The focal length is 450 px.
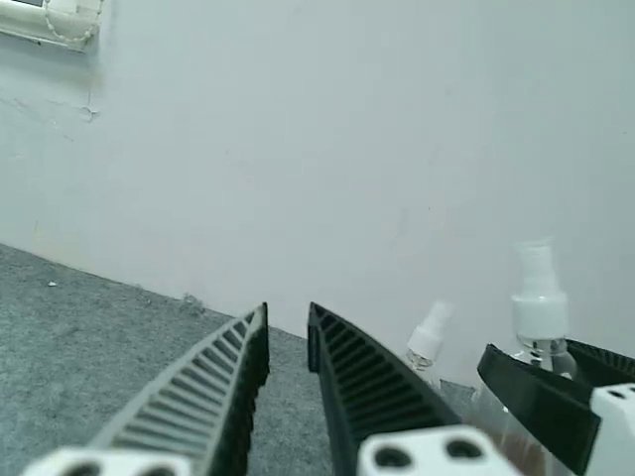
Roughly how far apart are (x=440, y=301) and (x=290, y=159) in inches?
9.09

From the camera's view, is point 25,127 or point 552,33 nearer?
point 552,33

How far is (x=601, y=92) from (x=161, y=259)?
1.703 feet

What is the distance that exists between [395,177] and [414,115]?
6.4cm

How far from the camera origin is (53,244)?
2.023 feet

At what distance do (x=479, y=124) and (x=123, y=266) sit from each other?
474 millimetres

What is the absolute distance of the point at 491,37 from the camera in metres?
0.414

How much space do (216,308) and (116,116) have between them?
263 mm

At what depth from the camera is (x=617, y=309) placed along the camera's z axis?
46.3 cm

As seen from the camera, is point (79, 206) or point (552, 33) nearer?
point (552, 33)

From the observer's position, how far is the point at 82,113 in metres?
0.536

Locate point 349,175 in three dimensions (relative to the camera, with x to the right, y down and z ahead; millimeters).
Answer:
(36, -72, 483)

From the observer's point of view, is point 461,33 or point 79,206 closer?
point 461,33

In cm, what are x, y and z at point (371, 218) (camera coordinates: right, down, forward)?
(6.0, -2.5, 49.1)

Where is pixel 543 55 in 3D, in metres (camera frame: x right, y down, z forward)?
(0.207, -0.171, 0.410)

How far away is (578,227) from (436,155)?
0.158 m

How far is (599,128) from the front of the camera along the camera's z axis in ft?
1.369

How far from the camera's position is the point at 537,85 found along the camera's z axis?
0.417 meters

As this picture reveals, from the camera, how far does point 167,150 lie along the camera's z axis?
1.728 feet

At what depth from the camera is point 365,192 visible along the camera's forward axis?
48.5cm

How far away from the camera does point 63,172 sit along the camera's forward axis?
1.865ft
